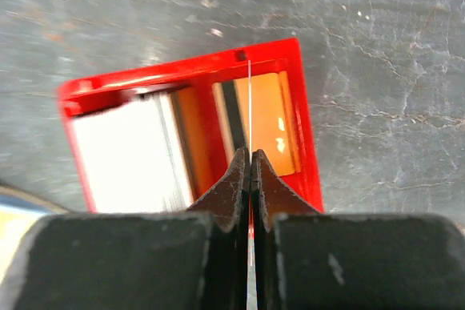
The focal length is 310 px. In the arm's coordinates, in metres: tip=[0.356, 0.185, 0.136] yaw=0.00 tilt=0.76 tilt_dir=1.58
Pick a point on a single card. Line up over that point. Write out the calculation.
Single card: at (249, 106)
Spot straight below the gripper: (252, 124)
Gap right in the picture ≈ -0.003 m
Gap up in the picture ≈ 0.015 m
Picture right, in the arm's axes = (cos(yaw), sin(yaw)) = (cos(0.00), sin(0.00)) = (1.000, 0.000)
Picture up, in the arm's axes = (-sin(yaw), cos(yaw)) = (0.000, 1.000)
Move = gap right × picture right + gap up × picture up = -0.003 × (1.000, 0.000) + 0.015 × (0.000, 1.000) = (-0.003, 0.015) m
Goal = tip + move = (0.356, 0.185) + (-0.003, 0.015) = (0.353, 0.200) m
Length of the move = √((-0.003)² + 0.015²) = 0.015 m
Lined up before the move (within 0.02 m)? 0.015 < 0.02, so yes
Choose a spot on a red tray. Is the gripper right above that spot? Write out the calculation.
Red tray: at (183, 70)
Spot straight below the gripper: (252, 124)
Gap right in the picture ≈ -0.040 m
Gap up in the picture ≈ 0.042 m
Picture right, in the arm's axes = (cos(yaw), sin(yaw)) = (cos(0.00), sin(0.00)) = (1.000, 0.000)
Picture up, in the arm's axes = (-sin(yaw), cos(yaw)) = (0.000, 1.000)
Move = gap right × picture right + gap up × picture up = -0.040 × (1.000, 0.000) + 0.042 × (0.000, 1.000) = (-0.040, 0.042) m
Goal = tip + move = (0.356, 0.185) + (-0.040, 0.042) = (0.316, 0.227) m
Length of the move = √((-0.040)² + 0.042²) = 0.058 m
Lined up (within 0.02 m)? 0.058 ≥ 0.02, so no
